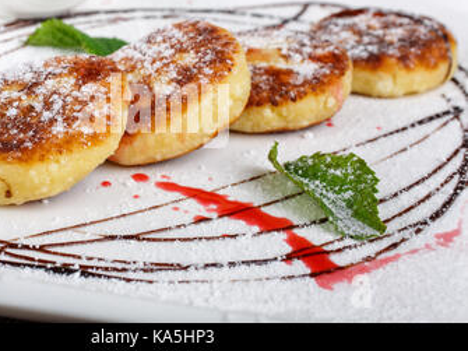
Work out how far the green mint sprig at (x=338, y=190) is from the camera's viewpoint.
[A] 0.92 meters [B] 0.33 meters [C] 0.55 meters [D] 0.19 meters
Answer:
B
What's the real length of the green mint sprig at (x=338, y=190), longest dimension?
[A] 0.04 meters [B] 0.03 meters
Answer:
A
